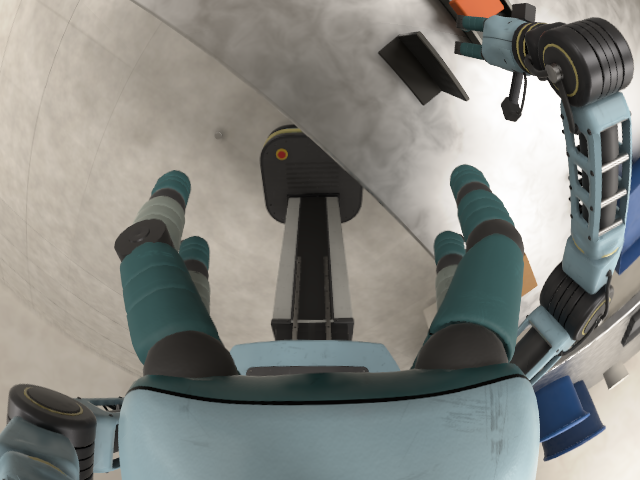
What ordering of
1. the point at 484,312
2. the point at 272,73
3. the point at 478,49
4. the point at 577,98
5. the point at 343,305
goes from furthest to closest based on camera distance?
1. the point at 343,305
2. the point at 272,73
3. the point at 478,49
4. the point at 577,98
5. the point at 484,312

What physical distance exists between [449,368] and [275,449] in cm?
3.1

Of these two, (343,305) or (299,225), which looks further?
(299,225)

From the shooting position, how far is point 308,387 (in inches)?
1.41

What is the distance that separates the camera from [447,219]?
0.568 metres

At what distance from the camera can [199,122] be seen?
1214mm

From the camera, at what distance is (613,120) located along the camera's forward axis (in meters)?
0.120

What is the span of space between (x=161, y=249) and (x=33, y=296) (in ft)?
13.848

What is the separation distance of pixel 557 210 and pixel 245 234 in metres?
1.531

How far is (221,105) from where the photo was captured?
1.170m

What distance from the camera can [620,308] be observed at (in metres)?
0.843

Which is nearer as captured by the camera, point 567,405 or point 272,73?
point 272,73

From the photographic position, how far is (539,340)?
0.925ft

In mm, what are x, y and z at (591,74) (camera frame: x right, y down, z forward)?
(185, -113, 102)

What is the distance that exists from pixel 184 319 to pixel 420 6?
1.640ft

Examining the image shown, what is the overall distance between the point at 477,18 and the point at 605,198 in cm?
24.3

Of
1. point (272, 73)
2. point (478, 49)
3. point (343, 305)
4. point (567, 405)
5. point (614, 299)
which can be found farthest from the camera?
point (567, 405)

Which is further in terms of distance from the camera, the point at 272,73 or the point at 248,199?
the point at 248,199

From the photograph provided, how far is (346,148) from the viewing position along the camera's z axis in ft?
1.552

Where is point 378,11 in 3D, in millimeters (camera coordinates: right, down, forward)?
(90, -351, 325)

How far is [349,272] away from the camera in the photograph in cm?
185.1

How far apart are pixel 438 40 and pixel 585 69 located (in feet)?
1.055

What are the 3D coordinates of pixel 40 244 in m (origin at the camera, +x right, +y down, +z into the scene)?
(-2.564, 0.041, 1.664)
